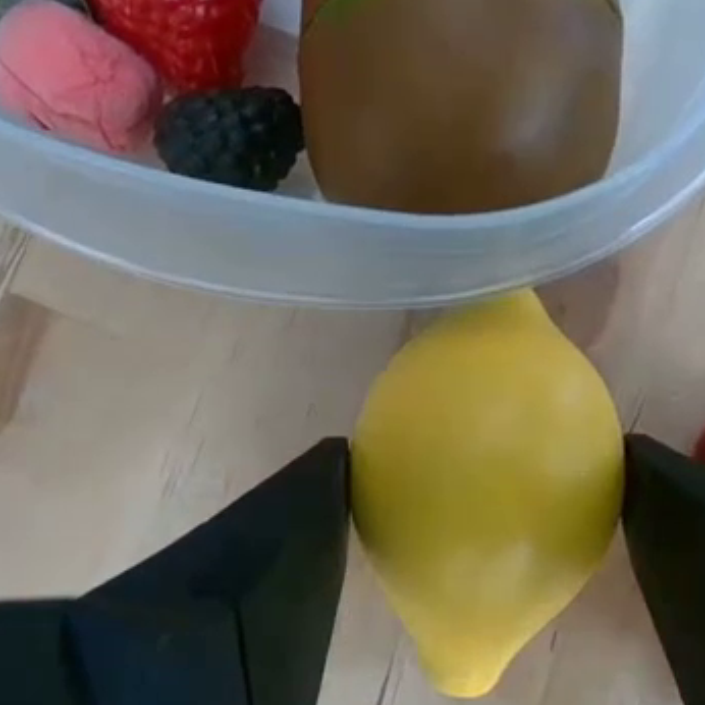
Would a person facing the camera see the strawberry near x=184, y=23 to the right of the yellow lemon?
yes

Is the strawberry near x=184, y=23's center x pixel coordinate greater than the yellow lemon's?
no

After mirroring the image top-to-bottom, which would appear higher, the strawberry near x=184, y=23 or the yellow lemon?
the yellow lemon

